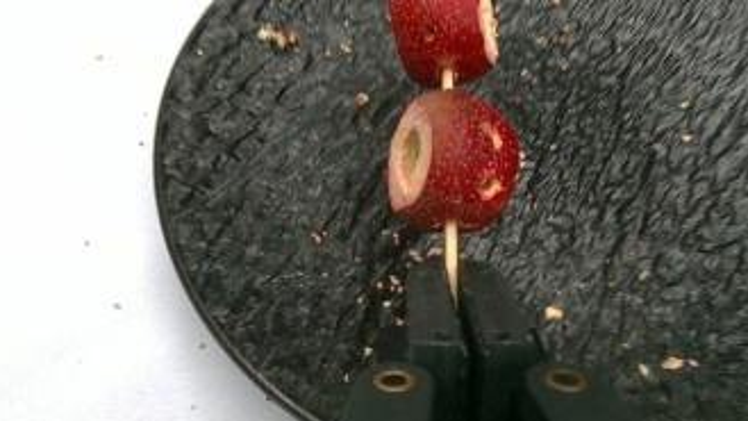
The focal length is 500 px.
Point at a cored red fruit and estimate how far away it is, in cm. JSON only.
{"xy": [455, 153], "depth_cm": 9.1}
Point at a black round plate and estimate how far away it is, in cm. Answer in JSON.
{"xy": [676, 233], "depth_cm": 15.0}
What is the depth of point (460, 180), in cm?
9.2
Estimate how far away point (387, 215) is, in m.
0.148
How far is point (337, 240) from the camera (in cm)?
14.1
